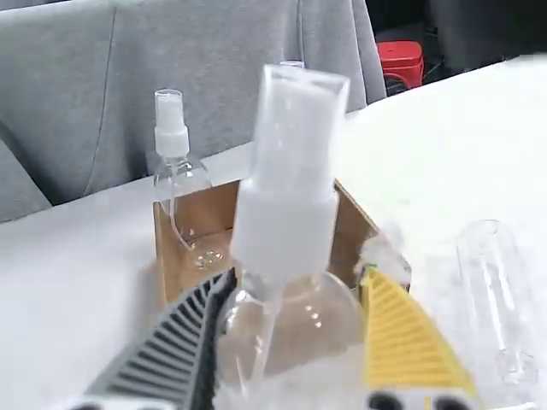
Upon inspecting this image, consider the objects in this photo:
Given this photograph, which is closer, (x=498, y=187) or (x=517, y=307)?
(x=517, y=307)

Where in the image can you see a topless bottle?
(496, 299)

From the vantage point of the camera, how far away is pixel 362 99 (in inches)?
21.51

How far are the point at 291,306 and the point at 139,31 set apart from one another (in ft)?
1.295

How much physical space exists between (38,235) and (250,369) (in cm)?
39.6

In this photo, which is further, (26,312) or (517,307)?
(26,312)

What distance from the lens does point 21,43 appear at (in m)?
0.380

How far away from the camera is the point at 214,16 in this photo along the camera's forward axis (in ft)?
1.378

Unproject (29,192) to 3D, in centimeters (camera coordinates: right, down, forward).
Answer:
(-28.3, -1.4, 44.5)

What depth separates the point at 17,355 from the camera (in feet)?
0.951

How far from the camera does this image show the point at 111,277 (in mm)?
339

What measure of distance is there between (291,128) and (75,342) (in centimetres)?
28.5

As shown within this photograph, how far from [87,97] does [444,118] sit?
16.47 inches

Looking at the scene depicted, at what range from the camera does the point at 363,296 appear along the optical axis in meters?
0.107

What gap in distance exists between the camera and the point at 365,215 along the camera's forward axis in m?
0.310

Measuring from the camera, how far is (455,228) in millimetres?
321

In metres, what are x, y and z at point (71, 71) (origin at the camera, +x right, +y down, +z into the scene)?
(-0.215, -0.140, 0.407)

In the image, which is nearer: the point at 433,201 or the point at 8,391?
the point at 8,391
